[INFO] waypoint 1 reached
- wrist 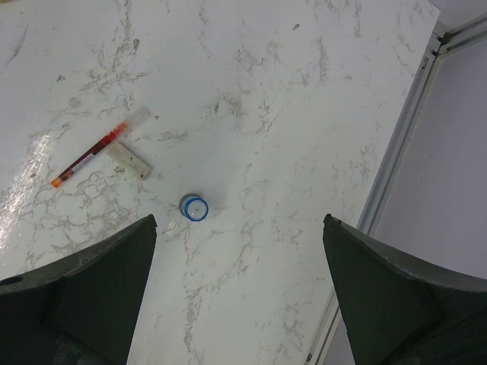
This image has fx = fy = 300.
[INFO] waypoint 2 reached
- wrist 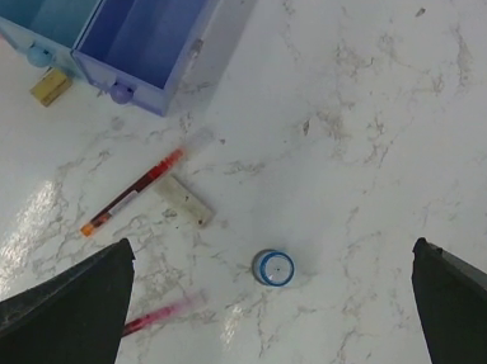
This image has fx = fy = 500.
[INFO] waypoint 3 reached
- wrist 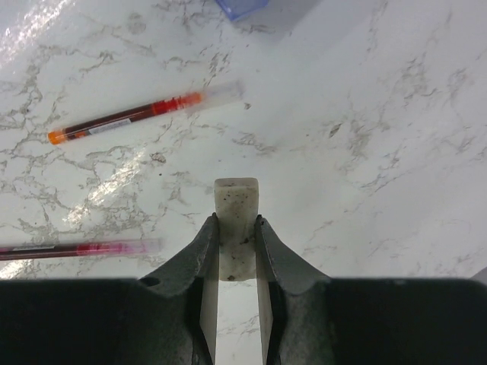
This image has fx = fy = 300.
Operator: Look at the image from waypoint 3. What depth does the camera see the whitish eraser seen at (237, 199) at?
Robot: 13.6 centimetres.
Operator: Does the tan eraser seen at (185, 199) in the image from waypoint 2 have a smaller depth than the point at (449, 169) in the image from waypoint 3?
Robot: No.
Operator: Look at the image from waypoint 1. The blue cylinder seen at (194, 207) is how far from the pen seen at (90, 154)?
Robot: 14.6 centimetres.
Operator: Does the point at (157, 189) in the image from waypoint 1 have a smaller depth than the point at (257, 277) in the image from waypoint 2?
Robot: Yes.
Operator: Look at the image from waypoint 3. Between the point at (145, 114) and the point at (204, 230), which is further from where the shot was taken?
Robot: The point at (145, 114).
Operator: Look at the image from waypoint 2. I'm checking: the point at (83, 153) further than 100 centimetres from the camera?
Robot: No.
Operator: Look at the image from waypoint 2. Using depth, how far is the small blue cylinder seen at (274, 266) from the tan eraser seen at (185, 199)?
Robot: 10.7 centimetres.
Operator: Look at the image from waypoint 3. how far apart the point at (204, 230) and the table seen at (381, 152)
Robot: 21.7 centimetres.
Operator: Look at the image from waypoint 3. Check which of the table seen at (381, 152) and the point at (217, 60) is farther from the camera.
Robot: The table seen at (381, 152).
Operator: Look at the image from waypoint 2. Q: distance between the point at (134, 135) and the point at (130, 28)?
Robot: 10.1 centimetres.
